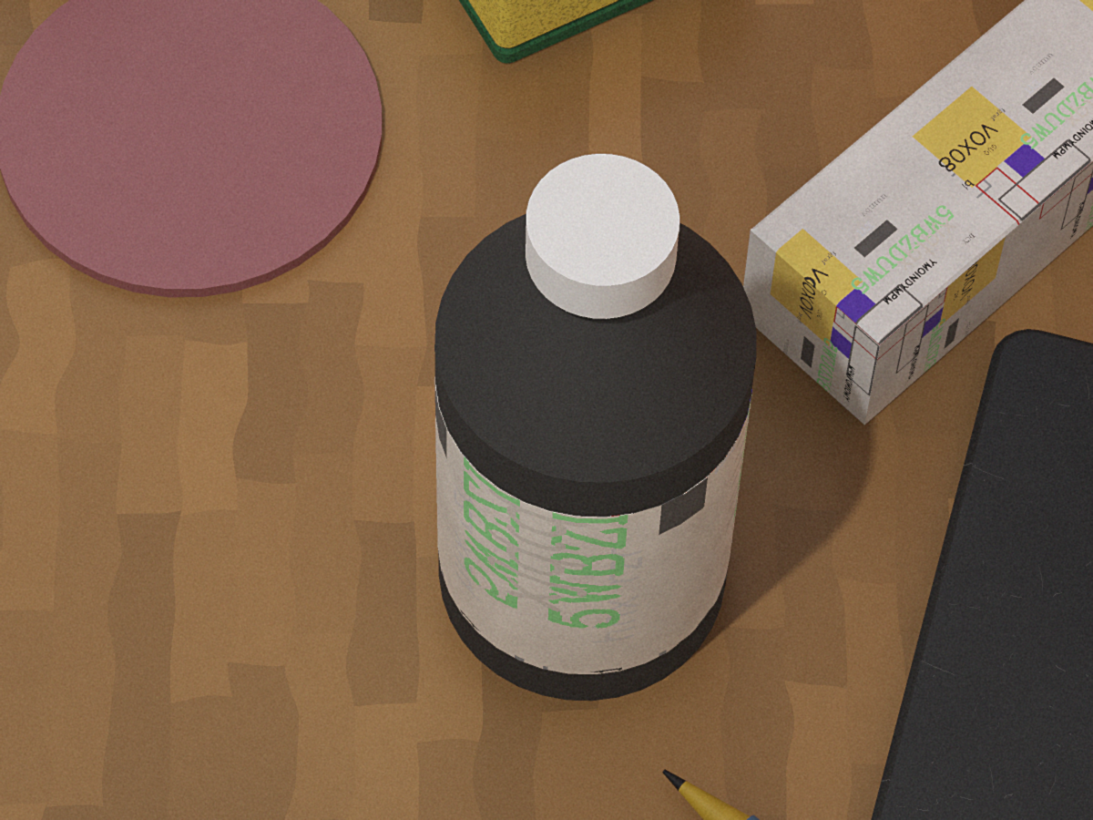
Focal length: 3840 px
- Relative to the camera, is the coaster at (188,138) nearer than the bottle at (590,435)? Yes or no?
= No.
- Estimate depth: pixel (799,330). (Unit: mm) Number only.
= 902
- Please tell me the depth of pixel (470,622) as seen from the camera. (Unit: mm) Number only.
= 866
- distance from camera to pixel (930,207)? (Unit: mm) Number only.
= 890
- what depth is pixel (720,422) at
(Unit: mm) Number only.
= 782
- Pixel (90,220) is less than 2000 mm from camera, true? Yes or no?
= Yes.
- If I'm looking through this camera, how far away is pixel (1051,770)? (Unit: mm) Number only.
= 859
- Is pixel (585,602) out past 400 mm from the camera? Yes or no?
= Yes.
